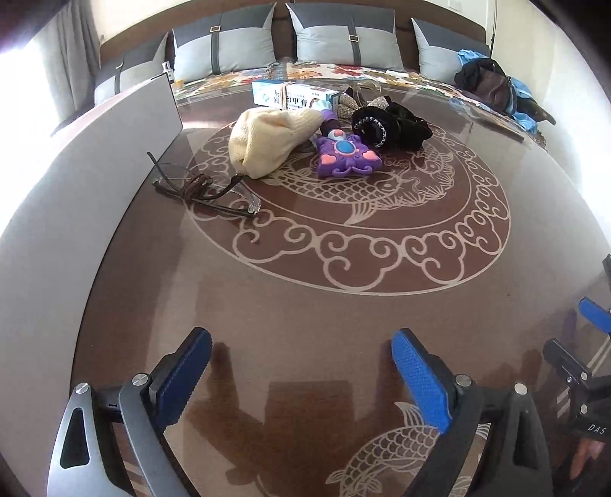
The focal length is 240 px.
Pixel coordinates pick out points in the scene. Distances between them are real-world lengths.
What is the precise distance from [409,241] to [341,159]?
3.39 inches

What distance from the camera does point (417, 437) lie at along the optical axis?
3.40 inches

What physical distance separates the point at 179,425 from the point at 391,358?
0.399 feet

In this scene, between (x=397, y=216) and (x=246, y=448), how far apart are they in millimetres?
180

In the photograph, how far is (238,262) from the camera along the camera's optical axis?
5.85 inches

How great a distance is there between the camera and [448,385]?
0.208ft

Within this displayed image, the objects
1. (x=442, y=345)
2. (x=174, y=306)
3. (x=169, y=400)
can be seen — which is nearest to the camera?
(x=169, y=400)

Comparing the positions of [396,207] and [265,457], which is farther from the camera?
[396,207]

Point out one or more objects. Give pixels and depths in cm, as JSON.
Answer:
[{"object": "table", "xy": [306, 306], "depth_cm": 13.1}]

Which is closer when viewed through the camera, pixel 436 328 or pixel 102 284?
pixel 436 328

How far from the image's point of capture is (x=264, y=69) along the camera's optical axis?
770 millimetres

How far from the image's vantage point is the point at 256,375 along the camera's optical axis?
0.11 meters

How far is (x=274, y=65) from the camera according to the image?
80.3cm

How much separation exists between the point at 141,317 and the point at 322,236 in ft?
0.45

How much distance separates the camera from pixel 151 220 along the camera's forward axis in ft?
0.58

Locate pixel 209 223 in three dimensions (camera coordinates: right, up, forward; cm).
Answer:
(-6.9, 3.1, 16.8)

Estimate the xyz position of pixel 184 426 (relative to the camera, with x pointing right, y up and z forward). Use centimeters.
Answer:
(-6.2, -8.7, 9.4)

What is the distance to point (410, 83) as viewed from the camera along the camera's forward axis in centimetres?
67.3
